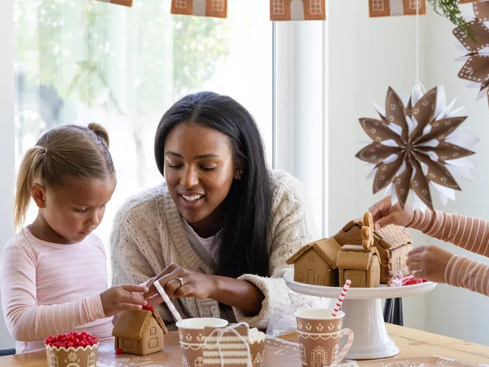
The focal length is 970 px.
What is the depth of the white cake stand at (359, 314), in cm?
189.6
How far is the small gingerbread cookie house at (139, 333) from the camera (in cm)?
195.4
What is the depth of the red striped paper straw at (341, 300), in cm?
175.5
